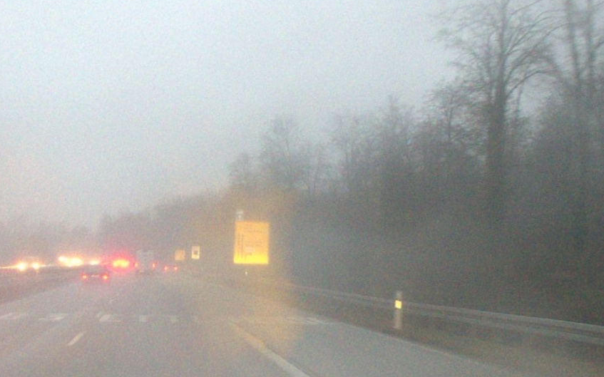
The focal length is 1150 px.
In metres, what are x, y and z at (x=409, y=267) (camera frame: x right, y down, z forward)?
(2.78, 1.98, 30.31)

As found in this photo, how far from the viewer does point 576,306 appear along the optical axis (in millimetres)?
31257

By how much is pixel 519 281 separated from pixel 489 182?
88.4 feet

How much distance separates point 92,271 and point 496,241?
919 inches

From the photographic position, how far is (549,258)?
40.5 m

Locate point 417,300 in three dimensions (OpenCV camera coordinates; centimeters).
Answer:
(298, 277, 3023)

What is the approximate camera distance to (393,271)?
99.7 ft

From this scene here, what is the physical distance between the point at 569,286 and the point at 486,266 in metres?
7.27

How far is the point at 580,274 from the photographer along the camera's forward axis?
3471cm

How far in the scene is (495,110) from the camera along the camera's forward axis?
6402 centimetres

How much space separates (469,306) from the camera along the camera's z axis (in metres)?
40.0

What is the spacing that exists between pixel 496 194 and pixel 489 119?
3.87 m

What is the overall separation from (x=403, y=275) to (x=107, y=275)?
40325 mm

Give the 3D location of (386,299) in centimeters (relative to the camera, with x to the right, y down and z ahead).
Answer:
(218, 277, 3023)

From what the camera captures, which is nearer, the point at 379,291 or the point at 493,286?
the point at 379,291

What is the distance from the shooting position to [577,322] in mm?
30847

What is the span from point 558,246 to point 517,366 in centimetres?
2281

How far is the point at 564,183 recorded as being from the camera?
49.9 meters

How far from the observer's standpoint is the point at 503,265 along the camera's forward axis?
37.9 meters
